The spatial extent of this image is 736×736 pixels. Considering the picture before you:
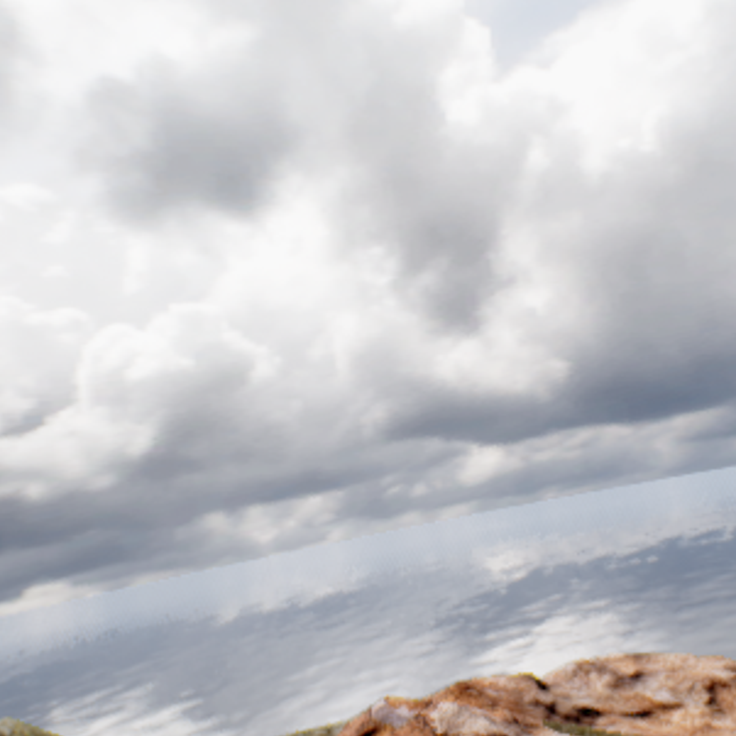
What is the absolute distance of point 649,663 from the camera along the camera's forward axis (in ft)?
141

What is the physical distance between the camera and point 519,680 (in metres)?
35.2

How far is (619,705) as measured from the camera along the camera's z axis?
36.7m

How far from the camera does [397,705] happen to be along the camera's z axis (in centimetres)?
2916

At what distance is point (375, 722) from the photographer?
29.0 metres

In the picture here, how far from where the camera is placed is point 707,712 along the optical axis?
36178 millimetres
